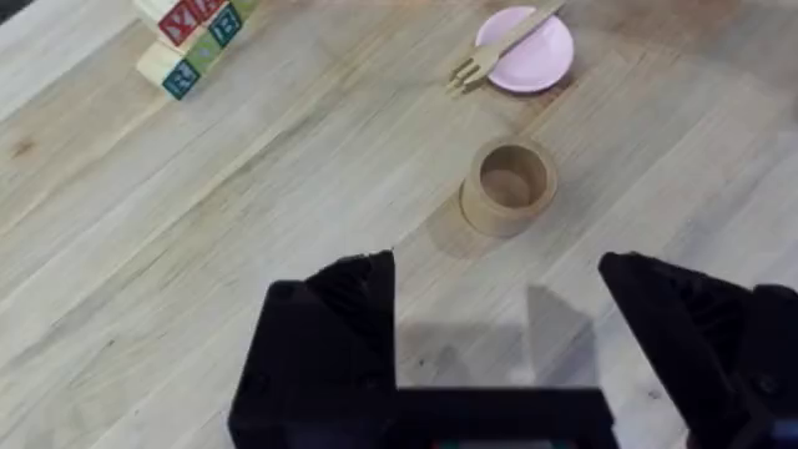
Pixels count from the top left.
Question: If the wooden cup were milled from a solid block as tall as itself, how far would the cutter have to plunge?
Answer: 4.6 centimetres

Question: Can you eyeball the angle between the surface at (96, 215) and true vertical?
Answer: 90 degrees

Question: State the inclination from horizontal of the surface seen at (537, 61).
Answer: 3 degrees

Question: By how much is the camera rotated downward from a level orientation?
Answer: 75 degrees

